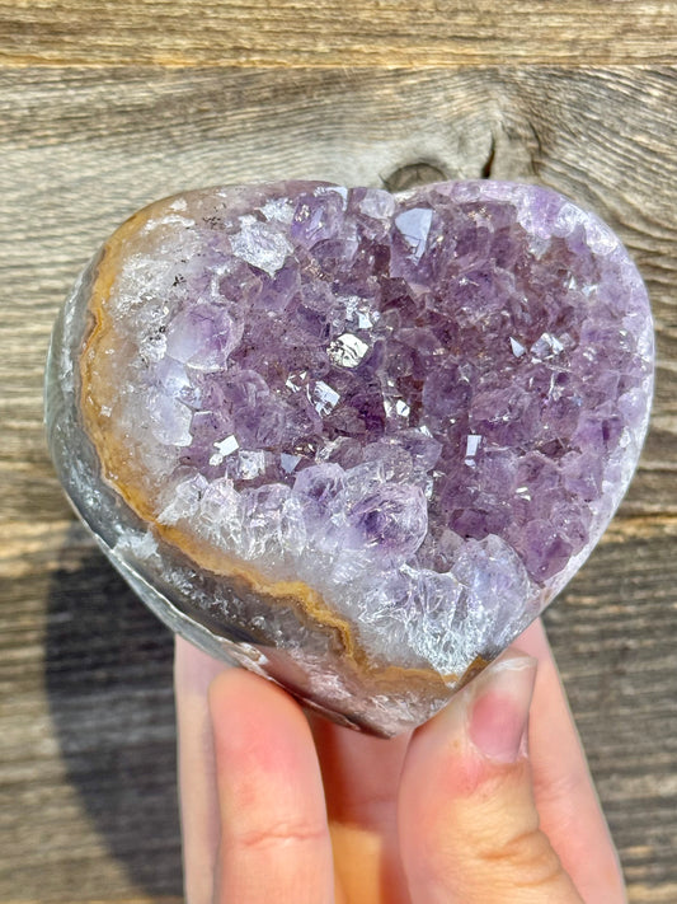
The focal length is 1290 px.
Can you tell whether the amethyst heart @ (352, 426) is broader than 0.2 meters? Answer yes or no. No
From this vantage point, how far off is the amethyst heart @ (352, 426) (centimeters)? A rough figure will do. 18
